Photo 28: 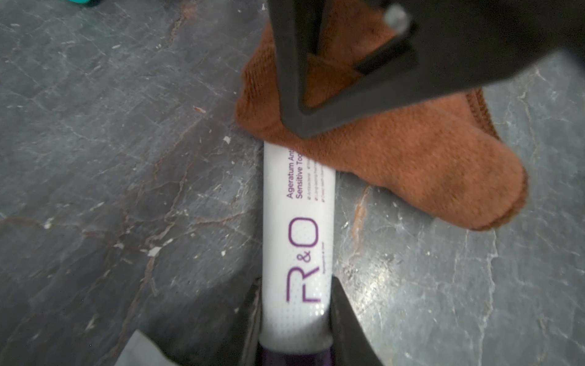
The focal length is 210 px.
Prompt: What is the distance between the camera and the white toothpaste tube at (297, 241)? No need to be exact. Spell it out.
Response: eight centimetres

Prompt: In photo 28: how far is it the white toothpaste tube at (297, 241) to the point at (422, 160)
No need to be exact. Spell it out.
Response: six centimetres

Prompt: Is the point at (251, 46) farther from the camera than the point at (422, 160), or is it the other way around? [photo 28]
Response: the point at (251, 46)

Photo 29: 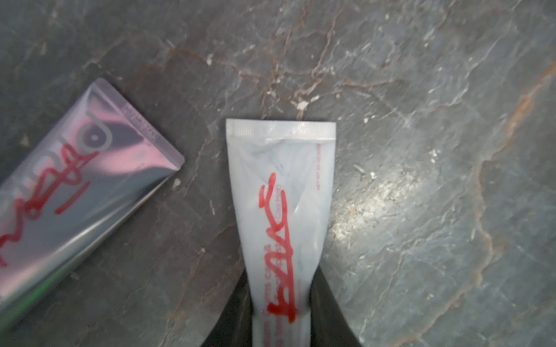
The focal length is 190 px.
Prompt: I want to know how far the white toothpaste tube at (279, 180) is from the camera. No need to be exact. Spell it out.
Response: eight centimetres

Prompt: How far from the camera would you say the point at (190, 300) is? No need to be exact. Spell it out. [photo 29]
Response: ten centimetres

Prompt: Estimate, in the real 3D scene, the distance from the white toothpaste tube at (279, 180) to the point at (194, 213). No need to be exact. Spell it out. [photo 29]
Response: five centimetres

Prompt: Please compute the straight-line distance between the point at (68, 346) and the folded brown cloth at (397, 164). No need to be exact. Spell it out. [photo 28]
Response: fifteen centimetres

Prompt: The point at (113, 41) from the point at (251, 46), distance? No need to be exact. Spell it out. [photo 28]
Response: eight centimetres

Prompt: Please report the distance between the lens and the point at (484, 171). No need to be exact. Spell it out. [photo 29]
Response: ten centimetres

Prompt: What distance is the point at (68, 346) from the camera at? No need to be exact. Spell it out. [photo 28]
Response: eight centimetres

